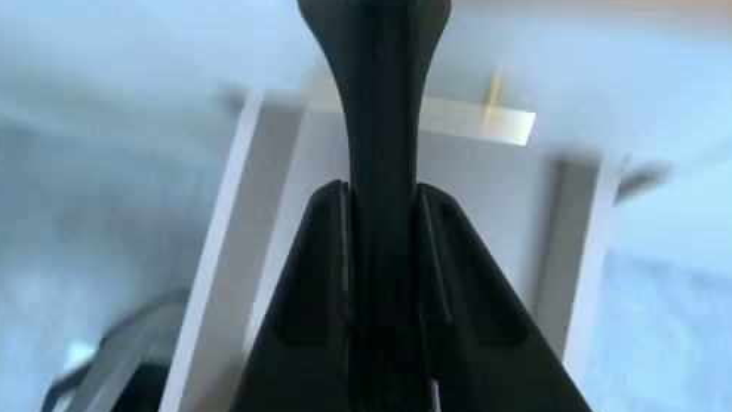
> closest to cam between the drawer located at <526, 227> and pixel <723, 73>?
pixel <723, 73>
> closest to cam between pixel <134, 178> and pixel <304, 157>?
pixel <304, 157>
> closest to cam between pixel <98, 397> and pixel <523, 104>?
pixel <523, 104>
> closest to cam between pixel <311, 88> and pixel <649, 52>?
pixel <649, 52>
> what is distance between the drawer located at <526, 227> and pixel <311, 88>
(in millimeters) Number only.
339
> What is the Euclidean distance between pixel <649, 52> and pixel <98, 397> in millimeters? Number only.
777
